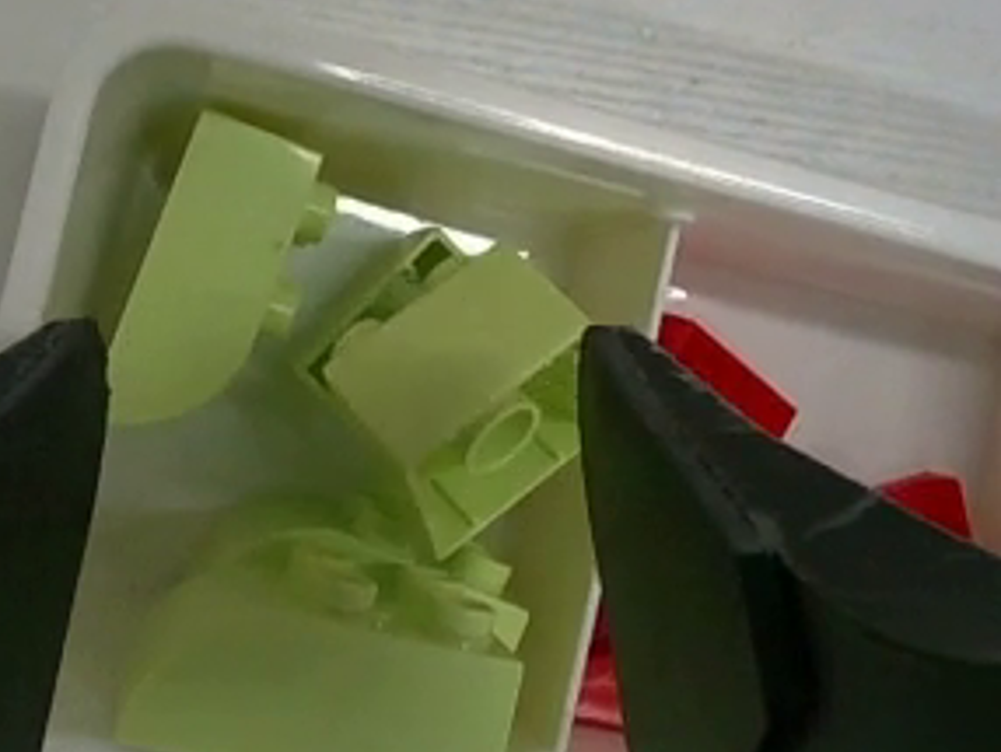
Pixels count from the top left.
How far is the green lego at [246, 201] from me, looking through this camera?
0.199 m
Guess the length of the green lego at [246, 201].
0.043 m
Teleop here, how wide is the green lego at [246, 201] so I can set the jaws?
0.023 m
